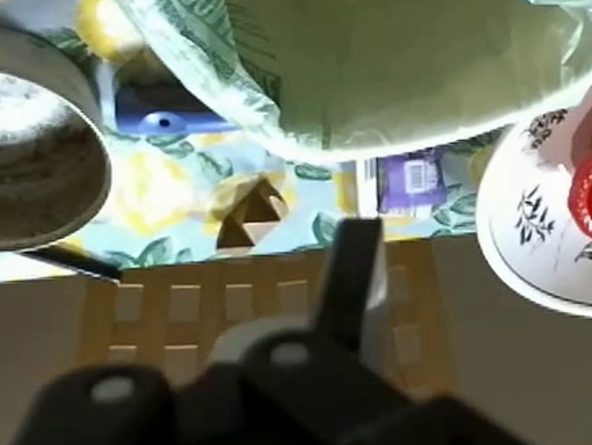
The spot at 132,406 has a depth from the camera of 110 millimetres.
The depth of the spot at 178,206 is 787 millimetres.
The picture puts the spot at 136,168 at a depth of 753 millimetres.
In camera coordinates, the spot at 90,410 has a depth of 110 millimetres.
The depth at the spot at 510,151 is 697 millimetres.
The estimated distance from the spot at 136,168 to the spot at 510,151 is 272 millimetres.
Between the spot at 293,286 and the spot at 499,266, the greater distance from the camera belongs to the spot at 293,286.
